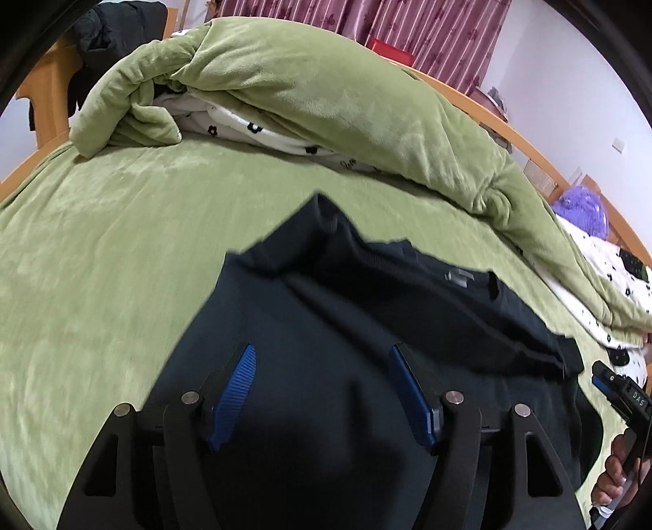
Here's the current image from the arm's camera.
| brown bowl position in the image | can't see any brown bowl |
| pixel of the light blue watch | not in this picture |
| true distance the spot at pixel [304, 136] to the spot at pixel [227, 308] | 31.7 centimeters |
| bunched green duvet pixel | [326, 102] |
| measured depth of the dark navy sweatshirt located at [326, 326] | 18.0 centimeters |
